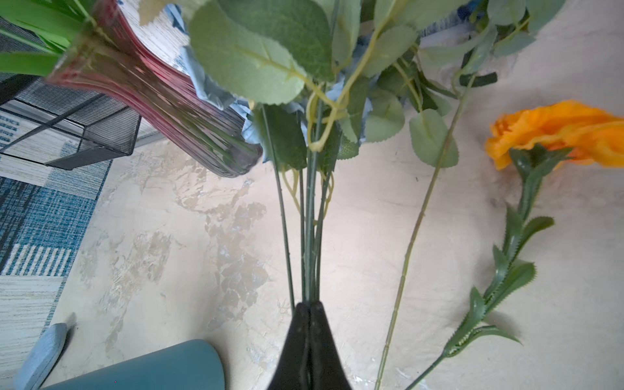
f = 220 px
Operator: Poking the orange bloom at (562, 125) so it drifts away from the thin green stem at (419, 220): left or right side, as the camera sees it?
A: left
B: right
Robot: A: left
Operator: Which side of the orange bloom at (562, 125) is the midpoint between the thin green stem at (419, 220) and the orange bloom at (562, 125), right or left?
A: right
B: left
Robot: B: left
